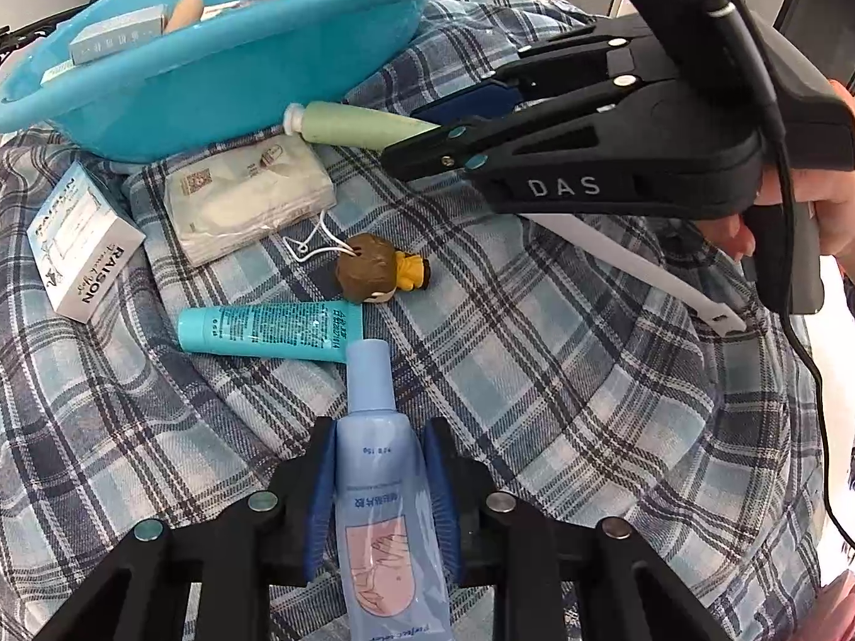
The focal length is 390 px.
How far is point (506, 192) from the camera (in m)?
0.098
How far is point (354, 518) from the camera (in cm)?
10.4
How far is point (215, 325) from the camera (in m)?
0.134
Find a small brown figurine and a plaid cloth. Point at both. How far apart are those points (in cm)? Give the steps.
Small brown figurine: at (379, 269), depth ≈ 14.1 cm
Plaid cloth: at (582, 416), depth ≈ 13.4 cm
Difference across the image ≈ 9.7 cm
Depth difference = 14.1 − 13.4 = 0.7 cm
Distance = √(difference across the image² + depth difference²) = √(9.7² + 0.7²) = 9.7 cm
